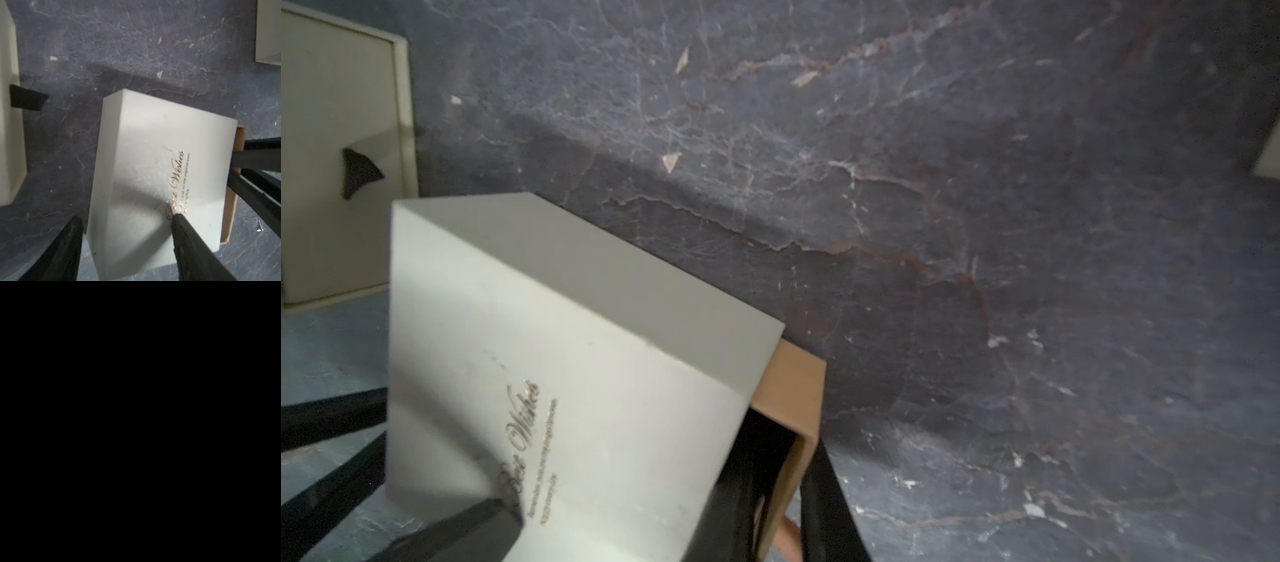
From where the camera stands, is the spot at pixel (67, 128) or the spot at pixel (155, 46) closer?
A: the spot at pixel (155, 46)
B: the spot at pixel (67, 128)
B
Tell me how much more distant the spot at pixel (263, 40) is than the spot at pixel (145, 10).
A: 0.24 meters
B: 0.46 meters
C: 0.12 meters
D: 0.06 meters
D
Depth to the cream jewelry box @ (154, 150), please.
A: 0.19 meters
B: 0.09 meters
B
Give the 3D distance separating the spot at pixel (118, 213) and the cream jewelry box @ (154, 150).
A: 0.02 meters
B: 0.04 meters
B
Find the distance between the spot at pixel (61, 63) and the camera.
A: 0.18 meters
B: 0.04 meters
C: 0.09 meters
C
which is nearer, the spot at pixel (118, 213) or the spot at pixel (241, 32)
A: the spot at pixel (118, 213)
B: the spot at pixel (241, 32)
A
